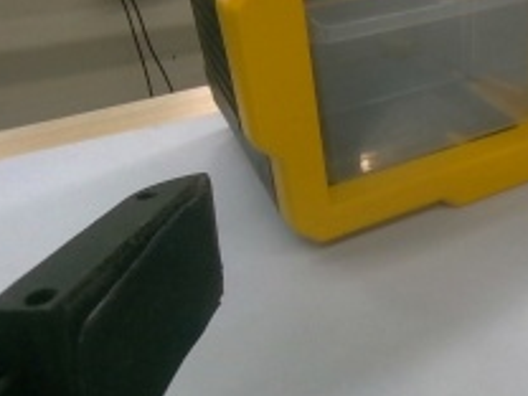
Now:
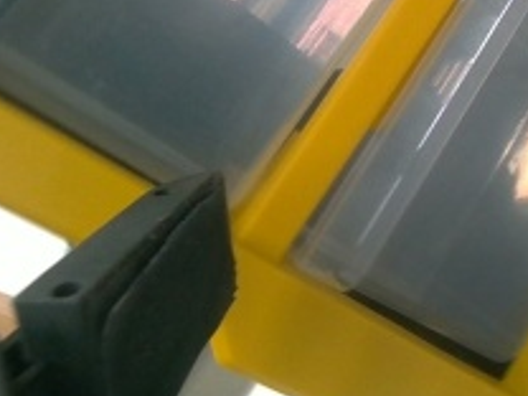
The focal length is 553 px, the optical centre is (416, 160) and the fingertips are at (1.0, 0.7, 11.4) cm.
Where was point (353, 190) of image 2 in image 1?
[353, 0]
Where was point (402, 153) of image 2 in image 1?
[394, 7]
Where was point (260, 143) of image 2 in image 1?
out of view
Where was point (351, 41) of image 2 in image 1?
out of view
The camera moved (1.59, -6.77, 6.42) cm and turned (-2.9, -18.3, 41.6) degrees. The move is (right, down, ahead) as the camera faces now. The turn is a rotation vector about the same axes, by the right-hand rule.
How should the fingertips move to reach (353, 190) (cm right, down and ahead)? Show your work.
In image 1: (353, 0)
Lens distortion: small
Corrected for the turn = (353, 0) rotated by (2.9, 18.3, -41.6) degrees = (415, -5)
Shift in y = -5 − 190 = -195 px
Pixels from centre = -5 − 160 = -165 px
Depth = (focal length × move down − pixels from centre × move ahead) ÷ shift = (553 × (-6.77) − (-165) × 6.42) ÷ (-195) = (-3743.81 − (-1059.3)) ÷ (-195) = -2684.51 ÷ (-195) = 13.8 cm
Right of the camera = (x − centre x) × depth ÷ focal length = (353 − 416) × 13.8 ÷ 553 = -1.6 cm
Down from the camera = (y − centre y) × depth ÷ focal length = (190 − 160) × 13.8 ÷ 553 = 0.7 cm
Offset = (right, down, depth) − fingertips = (-1.6, 0.7, 13.8) − (1.0, 0.7, 11.4) = (-2.6, 0.0, 2.4) cm
Would the fingertips close on that exact spot? no
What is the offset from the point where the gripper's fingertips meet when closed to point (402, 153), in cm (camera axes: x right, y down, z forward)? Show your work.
In image 1: (394, 7)
Lens distortion: small
Corrected for the turn = (394, 7) rotated by (2.9, 18.3, -41.6) degrees = (449, -30)
Shift in y = -30 − 153 = -183 px
Pixels from centre = -30 − 160 = -190 px
Depth = (focal length × move down − pixels from centre × move ahead) ÷ shift = (553 × (-6.77) − (-190) × 6.42) ÷ (-183) = (-3743.81 − (-1219.8)) ÷ (-183) = -2524.01 ÷ (-183) = 13.8 cm
Right of the camera = (x − centre x) × depth ÷ focal length = (402 − 416) × 13.8 ÷ 553 = -0.3 cm
Down from the camera = (y − centre y) × depth ÷ focal length = (153 − 160) × 13.8 ÷ 553 = -0.2 cm
Offset = (right, down, depth) − fingertips = (-0.3, -0.2, 13.8) − (1.0, 0.7, 11.4) = (-1.3, -0.9, 2.4) cm
Would the fingertips close on that exact spot? no
